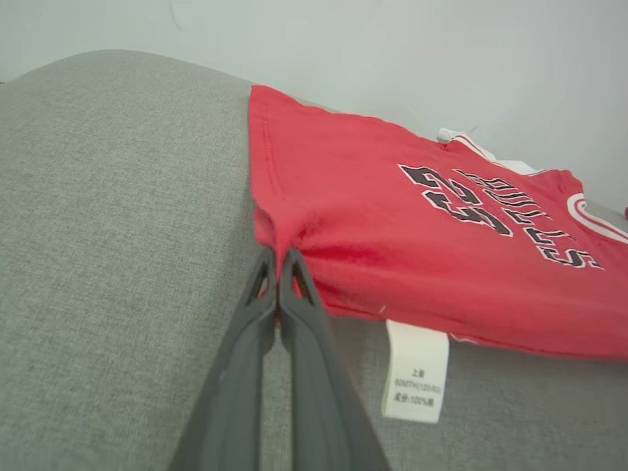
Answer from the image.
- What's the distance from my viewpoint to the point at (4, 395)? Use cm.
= 10.4
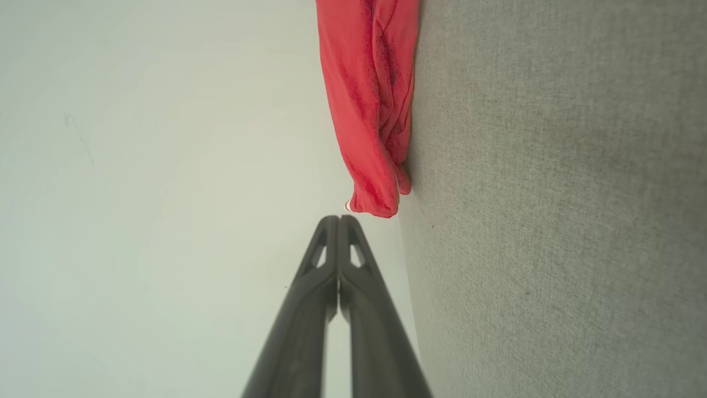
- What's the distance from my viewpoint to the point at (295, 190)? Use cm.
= 61.6
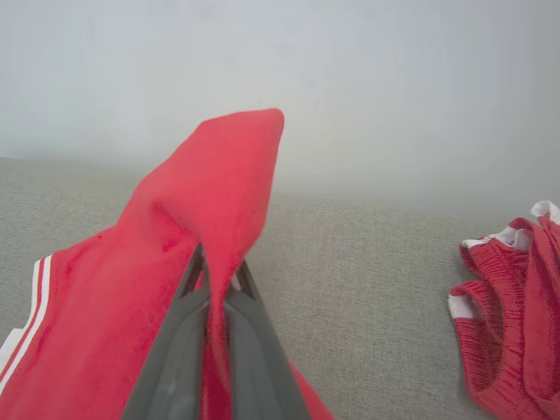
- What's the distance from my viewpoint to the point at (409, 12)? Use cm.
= 33.0
